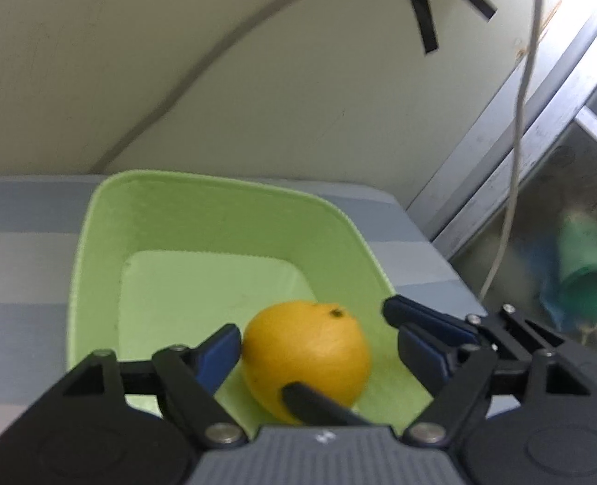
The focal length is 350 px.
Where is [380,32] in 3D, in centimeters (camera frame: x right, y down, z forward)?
(6.8, -18.4, 25.5)

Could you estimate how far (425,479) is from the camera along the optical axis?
0.147 feet

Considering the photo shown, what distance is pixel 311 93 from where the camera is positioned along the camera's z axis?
0.284 meters

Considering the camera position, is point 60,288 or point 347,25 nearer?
point 60,288

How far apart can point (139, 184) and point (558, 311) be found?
1.621 feet

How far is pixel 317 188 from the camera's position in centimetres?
35.9

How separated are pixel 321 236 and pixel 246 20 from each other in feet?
0.552

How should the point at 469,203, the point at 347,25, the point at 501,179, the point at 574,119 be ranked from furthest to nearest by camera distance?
the point at 469,203 > the point at 501,179 > the point at 574,119 > the point at 347,25

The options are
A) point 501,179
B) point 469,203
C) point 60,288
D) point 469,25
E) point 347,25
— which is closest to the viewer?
point 60,288

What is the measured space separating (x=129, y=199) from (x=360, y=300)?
15.4 cm

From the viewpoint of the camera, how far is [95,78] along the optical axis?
0.193m

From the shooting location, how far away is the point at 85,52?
17.5 centimetres

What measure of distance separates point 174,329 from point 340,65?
0.246 metres

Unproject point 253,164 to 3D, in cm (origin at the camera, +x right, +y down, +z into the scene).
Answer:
(-4.3, -7.4, 32.2)

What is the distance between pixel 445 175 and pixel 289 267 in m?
0.303

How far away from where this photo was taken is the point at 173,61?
0.213 meters

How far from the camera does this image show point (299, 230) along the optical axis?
0.806 ft

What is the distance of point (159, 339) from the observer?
17.6 centimetres

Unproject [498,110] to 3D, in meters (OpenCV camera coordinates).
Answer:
(0.255, -0.172, 0.367)

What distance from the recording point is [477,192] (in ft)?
1.447

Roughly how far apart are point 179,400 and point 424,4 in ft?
1.081

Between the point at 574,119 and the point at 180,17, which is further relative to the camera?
the point at 574,119

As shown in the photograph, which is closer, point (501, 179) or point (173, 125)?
point (173, 125)
